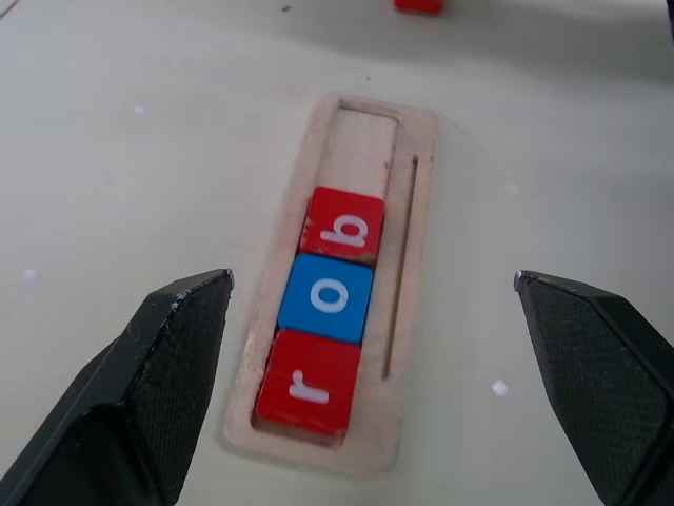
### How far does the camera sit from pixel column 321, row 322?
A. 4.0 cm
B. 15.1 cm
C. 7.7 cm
B

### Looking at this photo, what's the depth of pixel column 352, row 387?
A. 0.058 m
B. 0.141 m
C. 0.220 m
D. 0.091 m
B

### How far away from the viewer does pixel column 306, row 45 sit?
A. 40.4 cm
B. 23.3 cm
B

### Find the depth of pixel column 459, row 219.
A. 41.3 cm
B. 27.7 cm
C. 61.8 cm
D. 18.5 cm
D

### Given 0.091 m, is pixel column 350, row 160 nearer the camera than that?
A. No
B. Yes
A

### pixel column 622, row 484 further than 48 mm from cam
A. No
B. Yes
B

